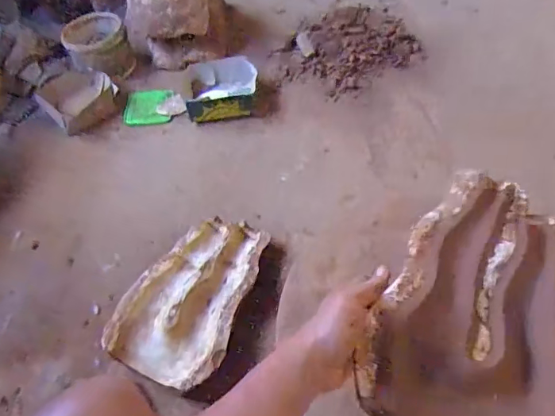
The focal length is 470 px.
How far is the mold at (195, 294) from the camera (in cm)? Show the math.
Edges: (225, 221), (146, 377)
Actual span ≈ 34.0 cm
Apparent span = sqrt((225 - 146)^2 + (377 - 221)^2) = 175 px
Distance from the camera = focal length * actual span / apparent span = 470 * 34.0 / 175 = 91.3 cm
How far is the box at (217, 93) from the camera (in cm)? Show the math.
Edges: (186, 86), (257, 86)
Actual span ≈ 19.2 cm
Apparent span = 257 - 186 = 71 px
Distance from the camera = focal length * actual span / apparent span = 470 * 19.2 / 71 = 127.1 cm
